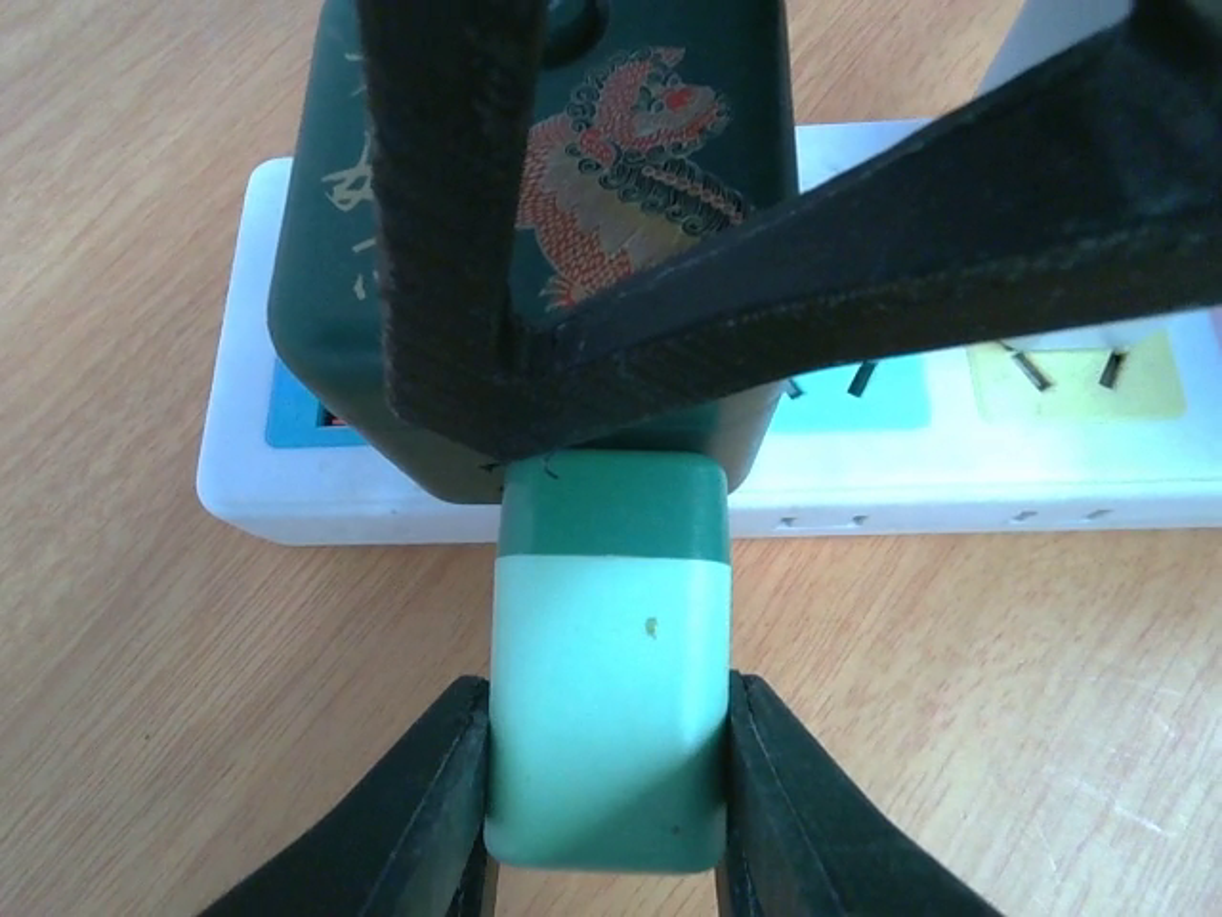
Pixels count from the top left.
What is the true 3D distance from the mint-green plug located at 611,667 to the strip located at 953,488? Best guess: 3.0 inches.
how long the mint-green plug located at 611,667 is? around 1.7 inches
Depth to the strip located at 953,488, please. The camera is 4.9 inches from the strip located at 953,488.
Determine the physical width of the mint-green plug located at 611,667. That'd be about 1.0 inches.
